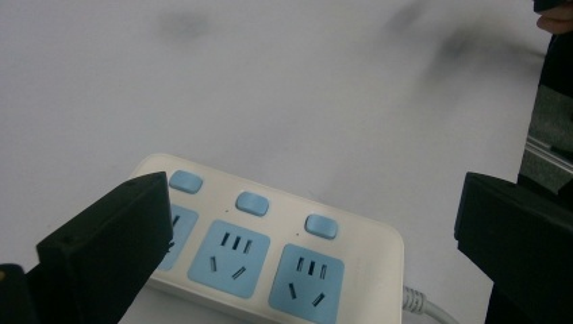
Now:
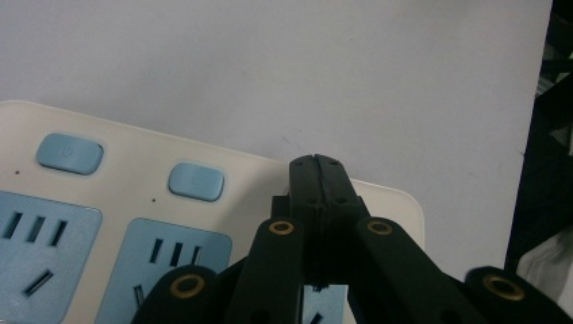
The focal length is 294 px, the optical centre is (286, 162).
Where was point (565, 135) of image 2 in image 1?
out of view
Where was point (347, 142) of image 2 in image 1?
[357, 196]
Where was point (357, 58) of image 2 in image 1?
[367, 140]
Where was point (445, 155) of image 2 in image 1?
[436, 212]
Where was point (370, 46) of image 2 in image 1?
[378, 132]
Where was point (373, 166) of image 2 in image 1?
[376, 214]
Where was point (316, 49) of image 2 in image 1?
[338, 132]
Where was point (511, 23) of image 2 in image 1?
[496, 118]
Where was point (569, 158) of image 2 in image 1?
out of view
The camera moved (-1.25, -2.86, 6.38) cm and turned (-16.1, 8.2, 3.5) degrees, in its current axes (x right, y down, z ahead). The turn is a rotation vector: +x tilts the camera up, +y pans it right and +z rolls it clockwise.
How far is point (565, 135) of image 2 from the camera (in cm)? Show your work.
Same point in image 1: out of view, so can't triangulate
Depth by eye ≈ 34.7 cm
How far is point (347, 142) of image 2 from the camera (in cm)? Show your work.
Same point in image 1: (357, 196)
Lens distortion: small
With the camera's turn undone = (357, 196) rotated by (16.1, -8.2, -3.5) degrees = (313, 110)
Shift in x = 313 - 347 = -34 px
Pixels from centre = 313 - 286 = 27 px
Depth = (focal length · move right - pixels from centre · move ahead) / shift = (294 · (-1.25) - 27 · 6.38) / (-34) = (-367.5 - 172.26) / (-34) = -539.76 / (-34) = 15.9 cm
